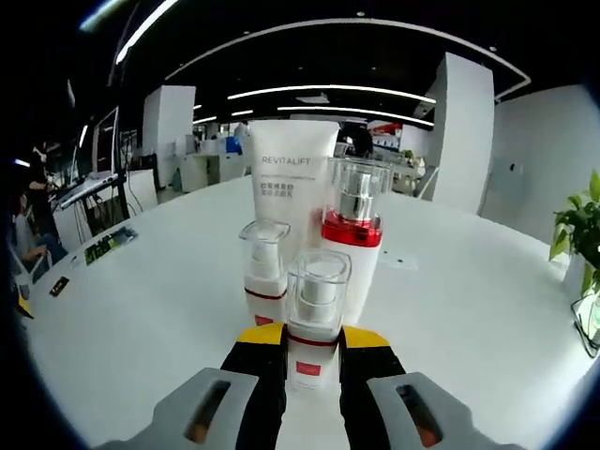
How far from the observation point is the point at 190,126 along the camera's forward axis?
3406mm

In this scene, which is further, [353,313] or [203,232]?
[203,232]

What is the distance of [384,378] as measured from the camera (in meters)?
0.055

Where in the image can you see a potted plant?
(581, 233)

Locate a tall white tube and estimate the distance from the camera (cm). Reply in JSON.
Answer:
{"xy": [292, 183], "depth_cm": 12.1}

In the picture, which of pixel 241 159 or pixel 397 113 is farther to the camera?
pixel 397 113

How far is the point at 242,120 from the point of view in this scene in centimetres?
487.4

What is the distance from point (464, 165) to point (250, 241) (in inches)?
106.56

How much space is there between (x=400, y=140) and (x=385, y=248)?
18.551 ft

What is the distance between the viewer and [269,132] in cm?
11.3

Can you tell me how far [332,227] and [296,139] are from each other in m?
0.059

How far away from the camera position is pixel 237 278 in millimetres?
252

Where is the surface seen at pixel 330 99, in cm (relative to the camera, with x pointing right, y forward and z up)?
(50.8, 468.9, 386.3)

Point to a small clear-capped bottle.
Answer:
(264,273)

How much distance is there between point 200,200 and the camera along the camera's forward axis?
548 mm

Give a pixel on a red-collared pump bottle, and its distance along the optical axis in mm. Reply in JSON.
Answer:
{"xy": [352, 233], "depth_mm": 111}

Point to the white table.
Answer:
(141, 310)

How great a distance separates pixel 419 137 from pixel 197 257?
19.652 feet

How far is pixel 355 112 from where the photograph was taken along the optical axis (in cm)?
473.7

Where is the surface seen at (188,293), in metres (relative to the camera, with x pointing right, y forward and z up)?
(-0.159, 0.211, -0.076)

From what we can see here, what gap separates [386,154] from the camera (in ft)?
12.423

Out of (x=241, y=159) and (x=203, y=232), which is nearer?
(x=203, y=232)
